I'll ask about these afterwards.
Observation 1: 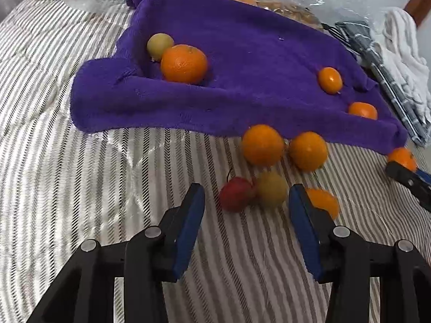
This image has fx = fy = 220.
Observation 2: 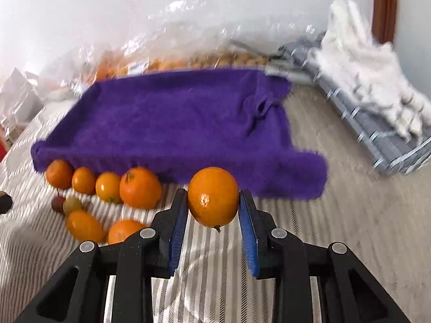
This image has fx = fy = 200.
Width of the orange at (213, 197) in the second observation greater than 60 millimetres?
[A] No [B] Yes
A

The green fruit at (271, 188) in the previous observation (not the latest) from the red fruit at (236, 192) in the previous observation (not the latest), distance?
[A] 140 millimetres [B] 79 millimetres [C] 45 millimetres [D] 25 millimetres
D

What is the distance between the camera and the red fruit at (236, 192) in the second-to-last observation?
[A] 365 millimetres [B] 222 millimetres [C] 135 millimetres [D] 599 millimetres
C

